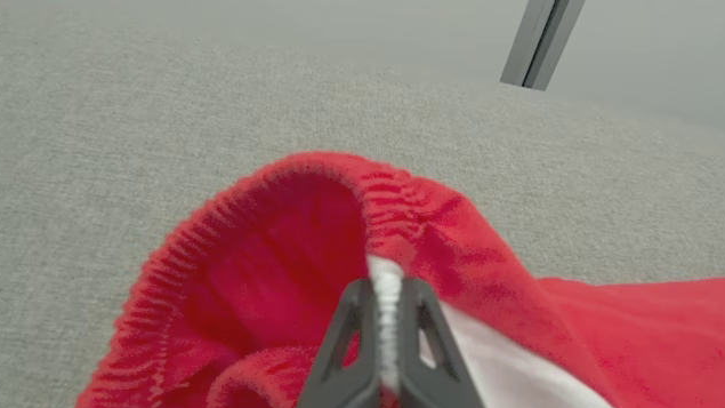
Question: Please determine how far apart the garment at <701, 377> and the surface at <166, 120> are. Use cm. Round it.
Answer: 23

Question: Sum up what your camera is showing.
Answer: My dark gripper is at a red and white piece of fabric, possibly a garment, on a grey textured surface.

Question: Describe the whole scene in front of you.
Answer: A bright red piece of fabric with a gathered, elastic-looking edge and a white section lies on a grey textured surface. My dark gripper fingers are at the bottom of the view, around the white part of the fabric. Beyond the grey surface is a plain pale grey area with a metallic strip at the top right.

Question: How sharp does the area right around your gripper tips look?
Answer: Soft and slightly blurry.

